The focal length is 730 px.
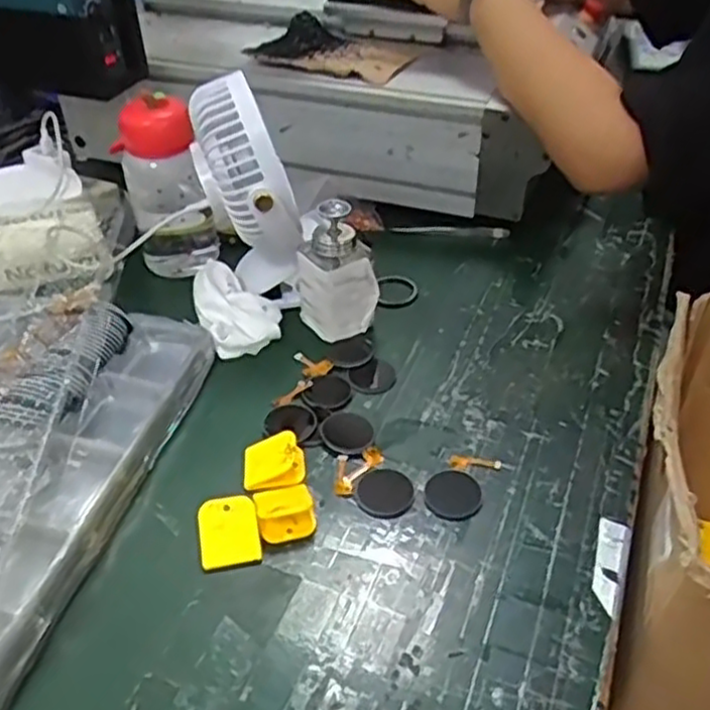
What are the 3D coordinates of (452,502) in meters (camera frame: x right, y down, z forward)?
(0.068, 0.103, 0.506)

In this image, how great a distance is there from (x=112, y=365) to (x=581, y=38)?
68.3cm

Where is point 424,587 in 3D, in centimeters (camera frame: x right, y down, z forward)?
(4.4, 14.7, 45.9)

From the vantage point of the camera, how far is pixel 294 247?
2.044 feet

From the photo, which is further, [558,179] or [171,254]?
[171,254]

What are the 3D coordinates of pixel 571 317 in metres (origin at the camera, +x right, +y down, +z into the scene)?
(0.198, -0.035, 0.664)

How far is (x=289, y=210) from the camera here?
594 mm

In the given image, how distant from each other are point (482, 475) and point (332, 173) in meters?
0.41

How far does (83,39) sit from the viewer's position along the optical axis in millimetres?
709

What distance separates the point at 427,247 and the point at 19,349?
0.43m

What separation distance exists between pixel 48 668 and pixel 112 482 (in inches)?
4.79

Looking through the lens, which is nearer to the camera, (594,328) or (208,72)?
(594,328)

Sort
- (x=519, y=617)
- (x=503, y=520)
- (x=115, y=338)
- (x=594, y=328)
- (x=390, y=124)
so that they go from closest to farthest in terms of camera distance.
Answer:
1. (x=519, y=617)
2. (x=503, y=520)
3. (x=115, y=338)
4. (x=594, y=328)
5. (x=390, y=124)

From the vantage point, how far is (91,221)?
71.7 centimetres

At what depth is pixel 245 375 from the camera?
0.62 meters

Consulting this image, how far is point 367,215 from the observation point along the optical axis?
2.640 ft

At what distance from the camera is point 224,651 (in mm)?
426

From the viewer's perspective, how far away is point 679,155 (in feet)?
2.33

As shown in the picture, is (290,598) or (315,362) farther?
(315,362)

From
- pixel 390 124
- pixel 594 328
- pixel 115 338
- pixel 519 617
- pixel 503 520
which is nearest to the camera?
pixel 519 617

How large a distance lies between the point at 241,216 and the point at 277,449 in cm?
20.2

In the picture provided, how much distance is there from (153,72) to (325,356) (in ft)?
1.29

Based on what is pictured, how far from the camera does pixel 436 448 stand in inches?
21.49
